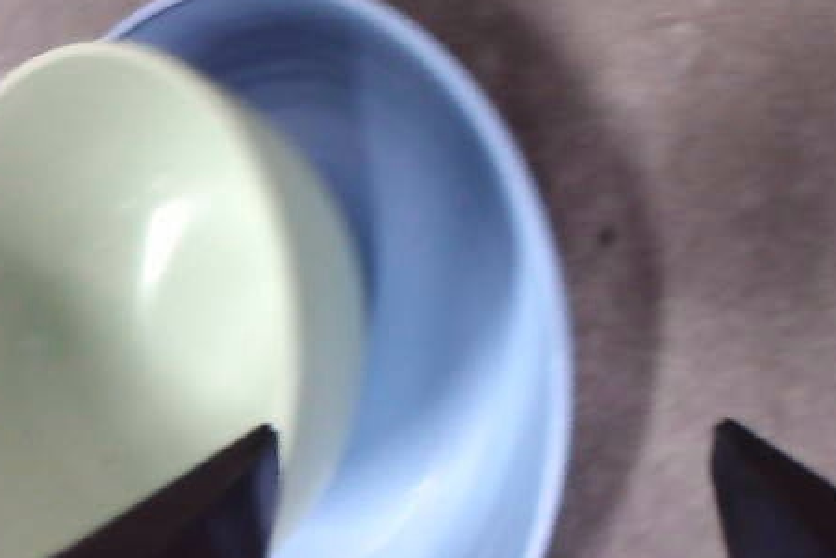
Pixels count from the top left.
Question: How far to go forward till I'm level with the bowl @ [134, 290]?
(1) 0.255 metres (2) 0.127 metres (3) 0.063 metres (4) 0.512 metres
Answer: 2

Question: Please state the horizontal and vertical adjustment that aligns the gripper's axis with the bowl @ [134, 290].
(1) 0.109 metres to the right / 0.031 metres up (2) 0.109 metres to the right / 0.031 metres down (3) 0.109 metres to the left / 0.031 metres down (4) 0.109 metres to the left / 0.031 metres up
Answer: 3

